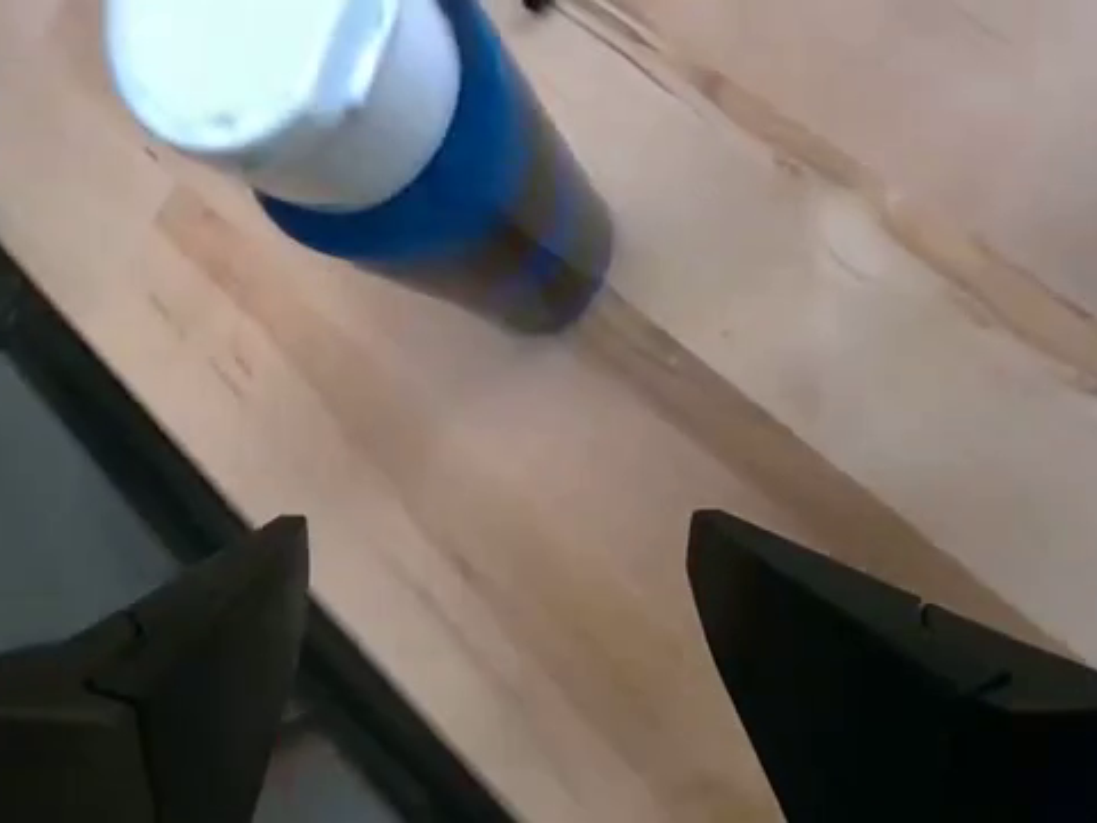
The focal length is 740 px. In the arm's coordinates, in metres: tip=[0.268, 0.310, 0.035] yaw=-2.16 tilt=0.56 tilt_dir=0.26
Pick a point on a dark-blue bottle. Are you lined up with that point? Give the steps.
Dark-blue bottle: pixel (382, 145)
Going straight down, the gripper lands at: (591, 503)
Gap right in the picture ~ 0.002 m
Gap up in the picture ~ 0.044 m
Picture right, in the arm's axes = (cos(yaw), sin(yaw)) = (cos(-2.16), sin(-2.16)) = (-0.556, -0.831)
Picture up, in the arm's axes = (-sin(yaw), cos(yaw)) = (0.831, -0.556)
Move = gap right * picture right + gap up * picture up = 0.002 * (-0.556, -0.831) + 0.044 * (0.831, -0.556) = (0.035, -0.026) m
Target = tip + move = (0.268, 0.310) + (0.035, -0.026) = (0.303, 0.284) m
Distance to move = sqrt(0.035**2 + (-0.026)**2) = 0.044 m
Lined up (within 0.02 m)? 0.044 >= 0.02, so no
